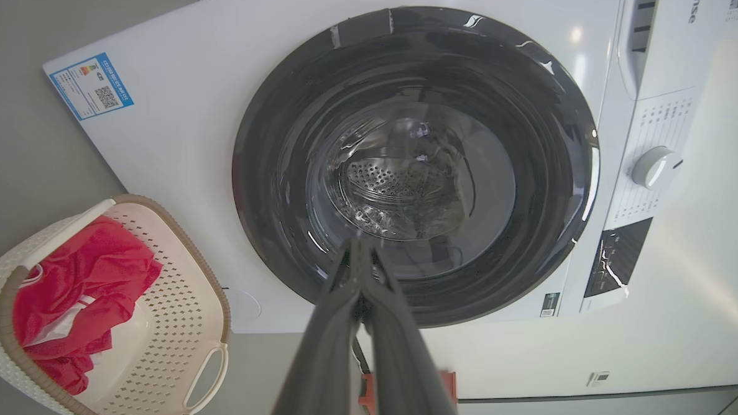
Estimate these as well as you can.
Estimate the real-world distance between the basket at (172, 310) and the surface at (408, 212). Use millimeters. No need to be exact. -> 435 mm.
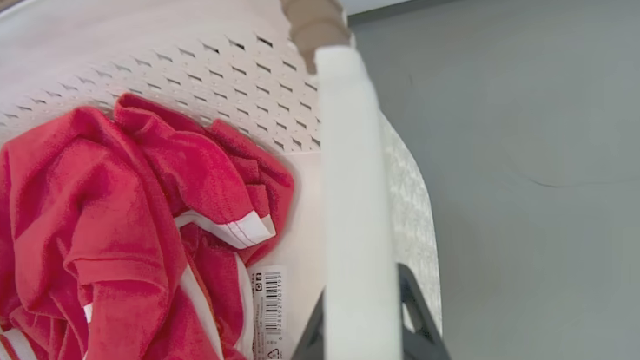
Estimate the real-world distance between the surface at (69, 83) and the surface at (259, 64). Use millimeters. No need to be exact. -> 87 mm.
